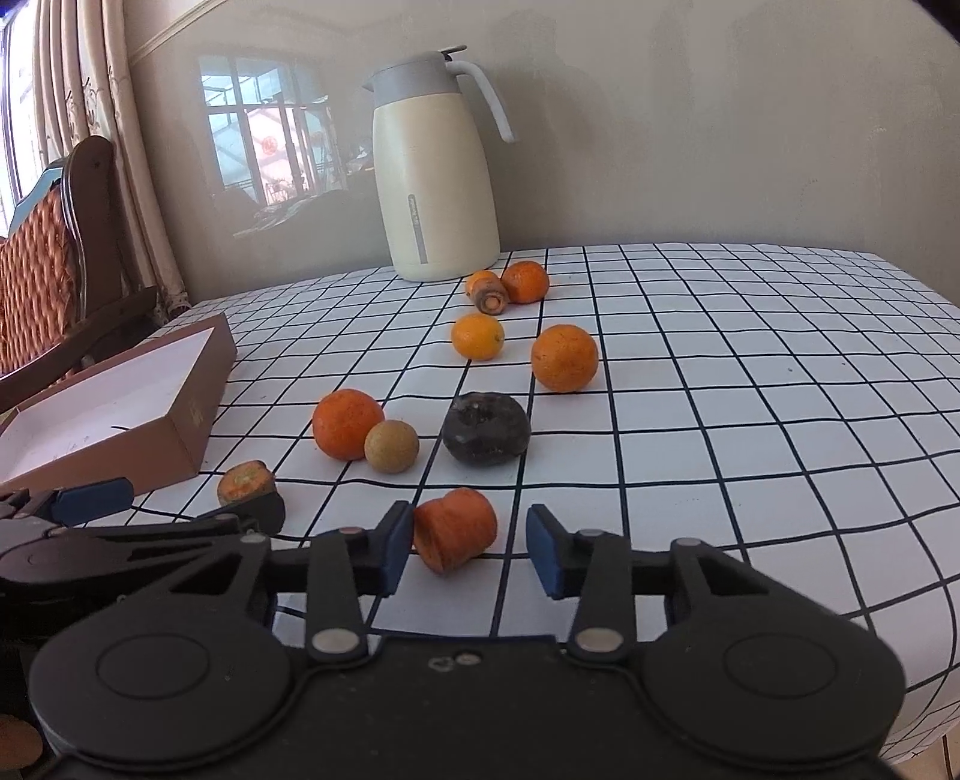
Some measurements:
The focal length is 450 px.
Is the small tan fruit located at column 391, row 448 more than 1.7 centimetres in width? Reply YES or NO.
YES
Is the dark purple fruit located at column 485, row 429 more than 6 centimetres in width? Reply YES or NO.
NO
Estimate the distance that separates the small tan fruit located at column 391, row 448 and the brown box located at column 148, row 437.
roughly 16.0 centimetres
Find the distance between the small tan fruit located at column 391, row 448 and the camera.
roughly 21.5 centimetres
